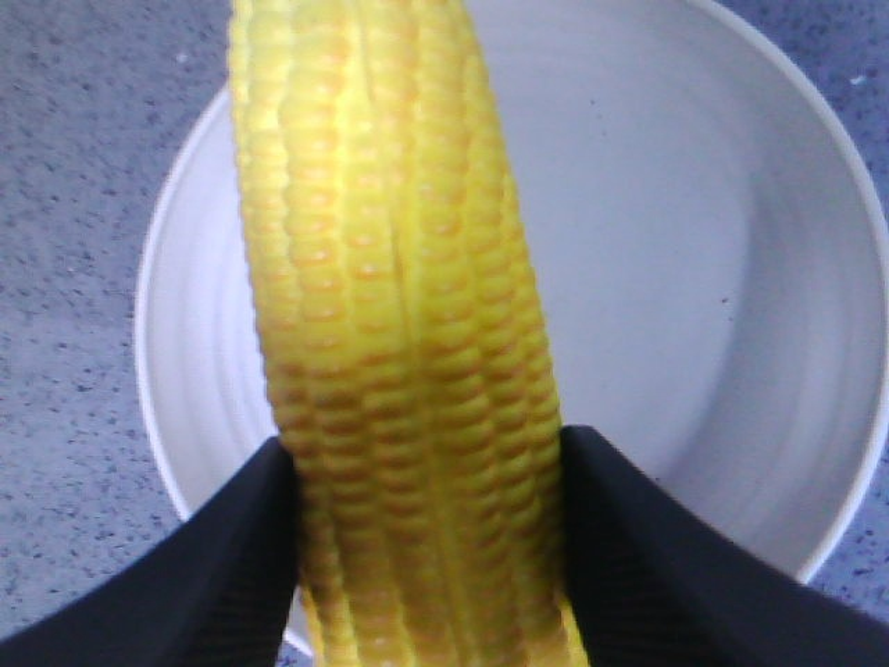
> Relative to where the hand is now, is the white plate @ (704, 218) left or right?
right
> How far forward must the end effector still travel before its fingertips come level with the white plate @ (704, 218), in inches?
roughly 2.5 inches
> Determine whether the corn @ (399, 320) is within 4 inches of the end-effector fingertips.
yes
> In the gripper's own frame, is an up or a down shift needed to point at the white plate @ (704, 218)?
up
